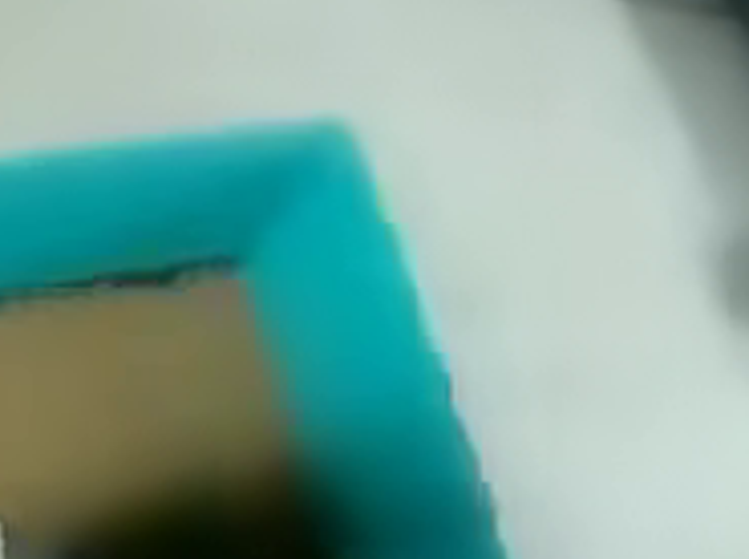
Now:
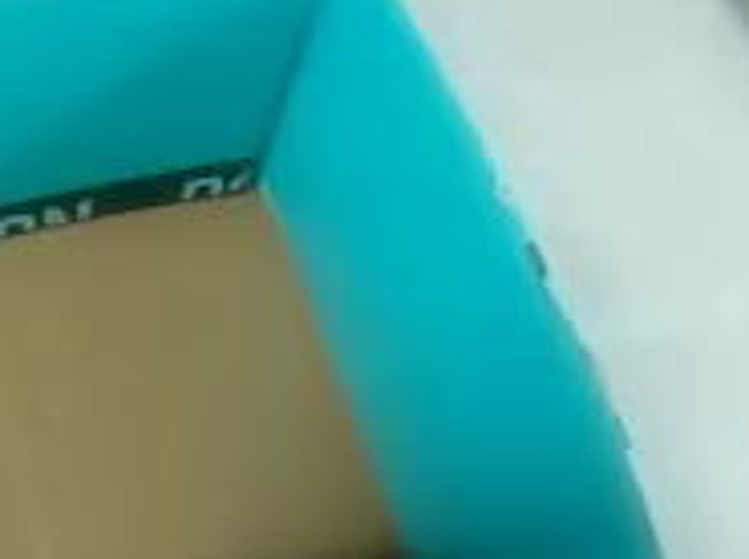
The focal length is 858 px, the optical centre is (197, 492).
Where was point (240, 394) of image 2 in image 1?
[208, 439]
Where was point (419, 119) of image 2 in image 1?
[369, 275]
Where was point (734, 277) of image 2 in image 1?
[622, 309]
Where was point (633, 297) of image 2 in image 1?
[523, 323]
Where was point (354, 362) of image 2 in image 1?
[295, 421]
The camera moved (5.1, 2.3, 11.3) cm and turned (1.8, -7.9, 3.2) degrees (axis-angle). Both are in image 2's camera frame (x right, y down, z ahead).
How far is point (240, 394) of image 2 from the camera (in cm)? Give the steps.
In image 1: (208, 439)
Lens distortion: small
Corrected for the turn = (208, 439) rotated by (-1.8, 7.9, -3.2) degrees = (325, 462)
Shift in x = 325 − 240 = 85 px
Pixels from centre = 325 − 197 = 128 px
Depth = (focal length × move right − pixels from centre × move ahead) ÷ shift = (858 × 5.1 − 128 × 11.3) ÷ 85 = (4375.8 − 1446.4) ÷ 85 = 2929.4 ÷ 85 = 34.5 cm
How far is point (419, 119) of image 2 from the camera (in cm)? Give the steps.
In image 1: (369, 275)
Lens distortion: too large to triangulate
Depth by eye ≈ 23.1 cm
